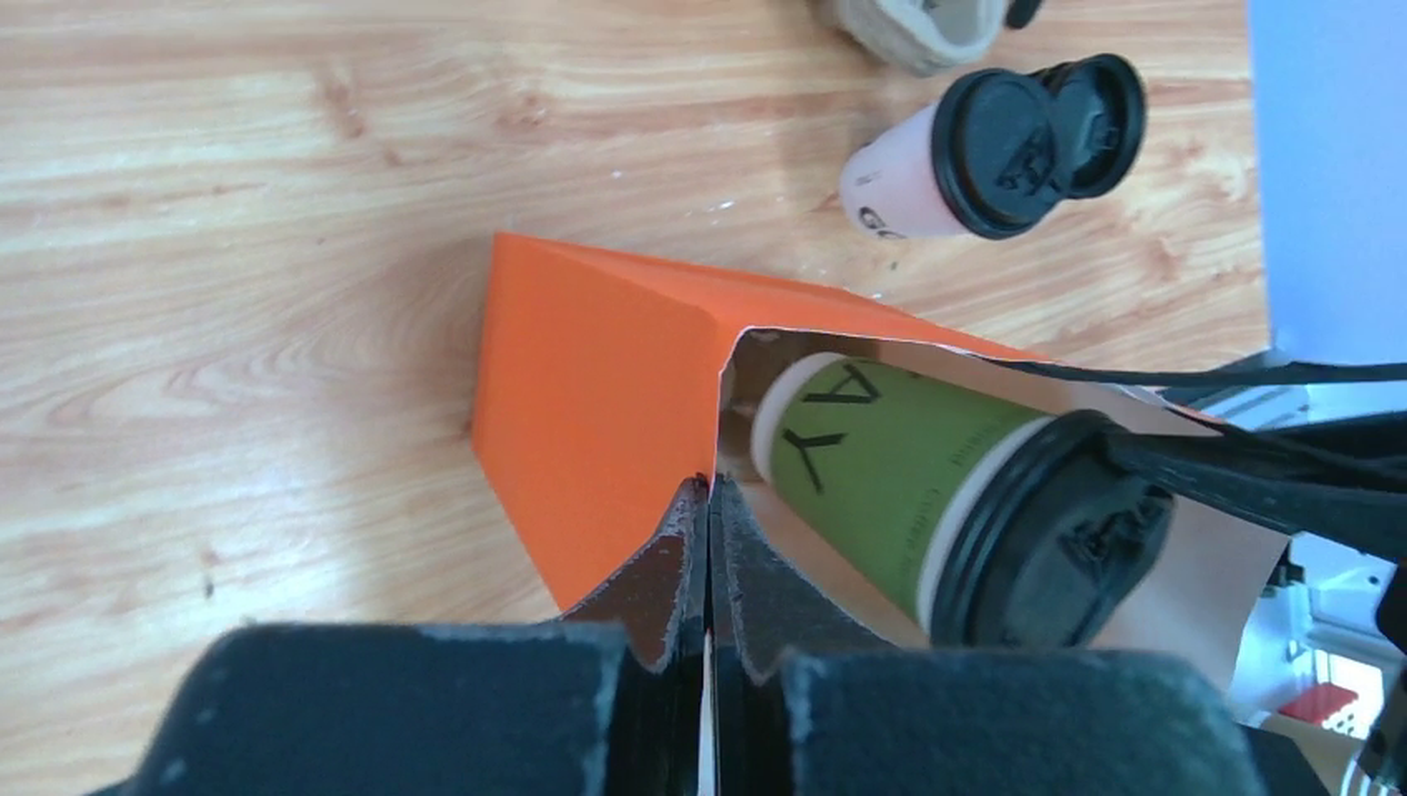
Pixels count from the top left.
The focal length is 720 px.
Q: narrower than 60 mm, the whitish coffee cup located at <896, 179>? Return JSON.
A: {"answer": false}
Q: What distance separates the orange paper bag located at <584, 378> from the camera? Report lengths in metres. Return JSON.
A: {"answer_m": 0.219}
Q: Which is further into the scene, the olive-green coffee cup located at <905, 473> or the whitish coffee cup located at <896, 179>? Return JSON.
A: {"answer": "whitish coffee cup"}
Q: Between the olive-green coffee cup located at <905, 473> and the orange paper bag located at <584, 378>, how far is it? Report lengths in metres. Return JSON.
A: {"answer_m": 0.101}
